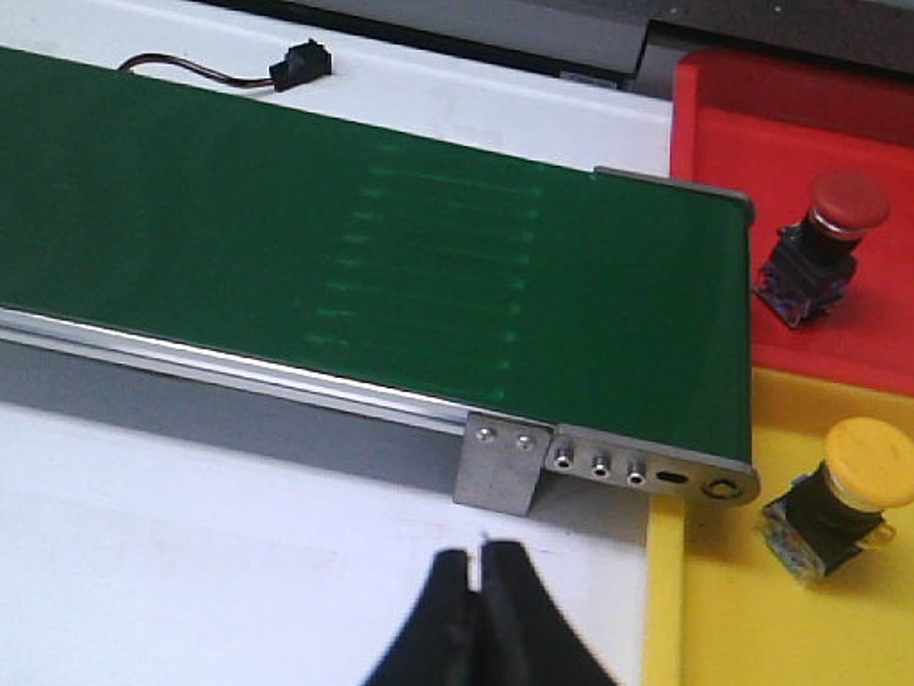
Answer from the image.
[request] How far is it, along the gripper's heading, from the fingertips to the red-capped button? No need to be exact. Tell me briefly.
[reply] 320 millimeters forward.
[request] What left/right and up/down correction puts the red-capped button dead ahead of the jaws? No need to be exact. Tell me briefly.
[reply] Slide 171 millimeters right and 3 millimeters up.
